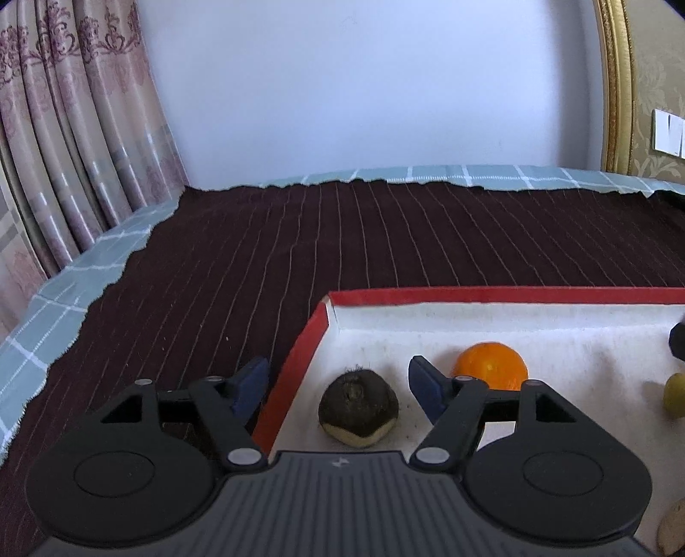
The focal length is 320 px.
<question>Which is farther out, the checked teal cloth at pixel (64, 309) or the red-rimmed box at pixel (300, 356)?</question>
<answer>the checked teal cloth</answer>
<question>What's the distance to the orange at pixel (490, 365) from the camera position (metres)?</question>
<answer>0.146m</answer>
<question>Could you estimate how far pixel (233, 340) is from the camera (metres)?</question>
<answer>0.243m</answer>
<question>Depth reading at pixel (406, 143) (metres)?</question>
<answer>0.709m</answer>
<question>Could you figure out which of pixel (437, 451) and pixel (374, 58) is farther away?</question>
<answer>pixel (374, 58)</answer>
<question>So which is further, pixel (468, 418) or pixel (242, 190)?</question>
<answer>pixel (242, 190)</answer>
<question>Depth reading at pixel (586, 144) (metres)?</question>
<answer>0.522m</answer>
